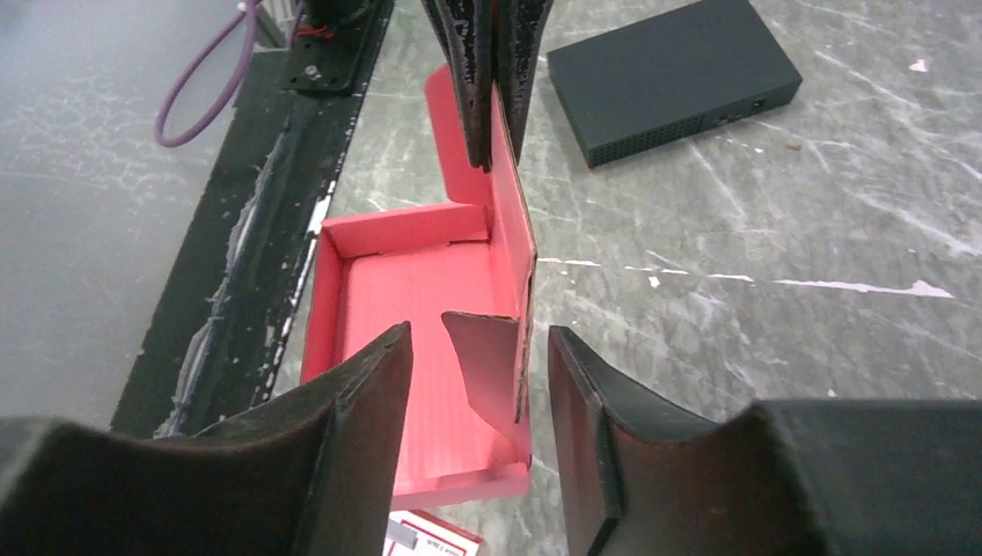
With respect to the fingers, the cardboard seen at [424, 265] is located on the left.
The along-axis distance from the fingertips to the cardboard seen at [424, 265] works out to 7.7 cm.
